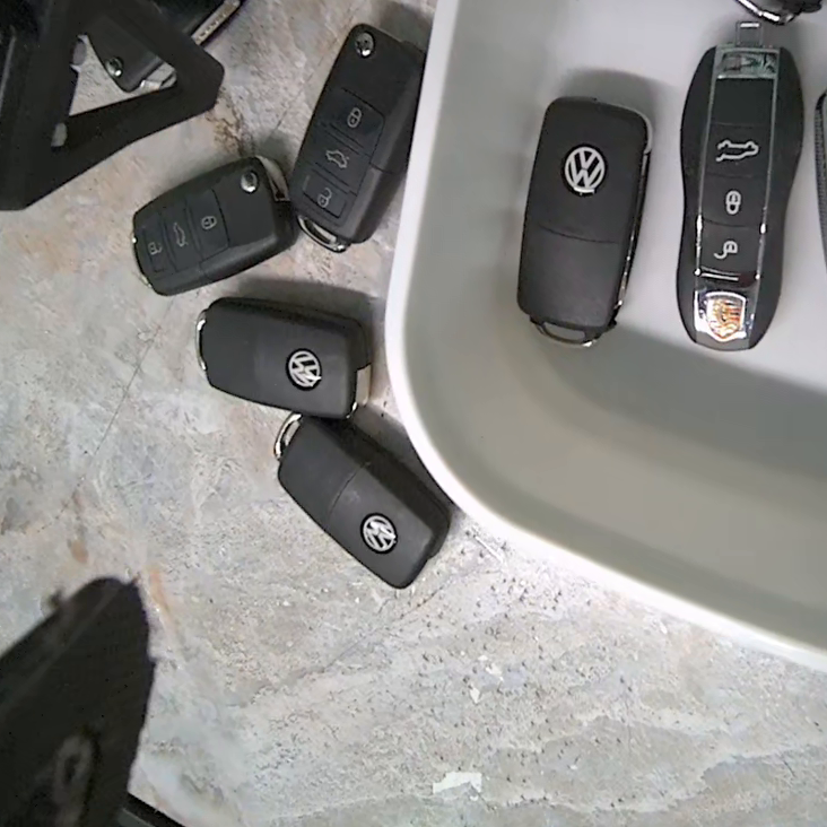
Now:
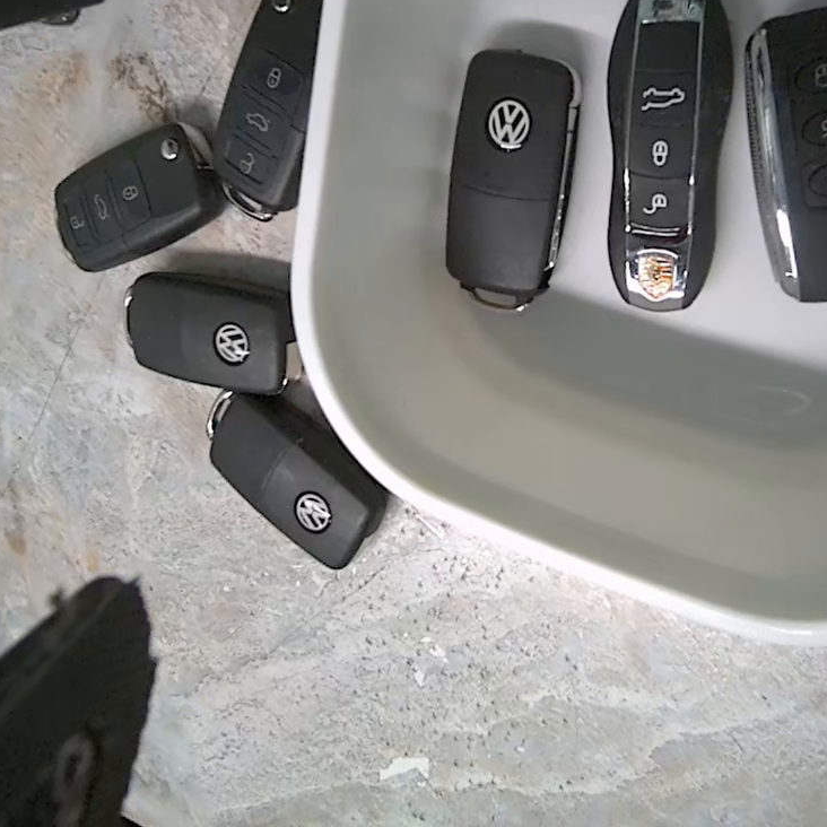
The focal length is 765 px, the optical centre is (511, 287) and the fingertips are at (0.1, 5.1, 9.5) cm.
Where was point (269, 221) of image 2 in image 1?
[342, 252]
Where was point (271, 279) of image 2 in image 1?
[342, 308]
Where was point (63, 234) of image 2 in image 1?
[140, 259]
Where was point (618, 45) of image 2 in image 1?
[693, 98]
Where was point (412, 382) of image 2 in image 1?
[483, 410]
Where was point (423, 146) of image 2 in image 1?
[500, 187]
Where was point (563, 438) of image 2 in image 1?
[628, 470]
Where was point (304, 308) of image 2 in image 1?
[394, 345]
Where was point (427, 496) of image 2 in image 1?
[494, 518]
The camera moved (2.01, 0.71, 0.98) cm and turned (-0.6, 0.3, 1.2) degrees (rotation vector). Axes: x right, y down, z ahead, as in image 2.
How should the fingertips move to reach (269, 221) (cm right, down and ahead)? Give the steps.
Match in image 1: (342, 252)
Lens distortion: small
Corrected for the turn = (342, 252) rotated by (0.6, -0.3, -1.2) degrees = (337, 248)
Shift in x = 337 − 269 = 68 px
Pixels from centre = 337 − 511 = -174 px
Depth = (focal length × move right − pixels from centre × move ahead) ÷ shift = (765 × 2.01 − (-174) × 0.98) ÷ 68 = (1537.65 − (-170.52)) ÷ 68 = 1708.17 ÷ 68 = 25.1 cm
Right of the camera ≈ -8.0 cm
Down from the camera ≈ -2.0 cm
From the fingertips = (right, down, depth) − fingertips = (-8.0, -2.0, 25.1) − (0.1, 5.1, 9.5) = (-8.1, -7.1, 15.6) cm
Would closing now pinch that exact spot? no
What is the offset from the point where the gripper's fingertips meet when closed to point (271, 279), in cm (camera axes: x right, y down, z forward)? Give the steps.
Match in image 1: (342, 308)
Lens distortion: small
Corrected for the turn = (342, 308) rotated by (0.6, -0.3, -1.2) degrees = (338, 304)
Shift in x = 338 − 271 = 67 px
Pixels from centre = 338 − 511 = -173 px
Depth = (focal length × move right − pixels from centre × move ahead) ÷ shift = (765 × 2.01 − (-173) × 0.98) ÷ 67 = (1537.65 − (-169.54)) ÷ 67 = 1707.19 ÷ 67 = 25.5 cm
Right of the camera = (x − centre x) × depth ÷ focal length = (271 − 511) × 25.5 ÷ 765 = -8.0 cm
Down from the camera = (y − centre y) × depth ÷ focal length = (279 − 287) × 25.5 ÷ 765 = -0.3 cm
From the fingertips = (right, down, depth) − fingertips = (-8.0, -0.3, 25.5) − (0.1, 5.1, 9.5) = (-8.1, -5.4, 16.0) cm
Would closing now pinch that exact spot? no
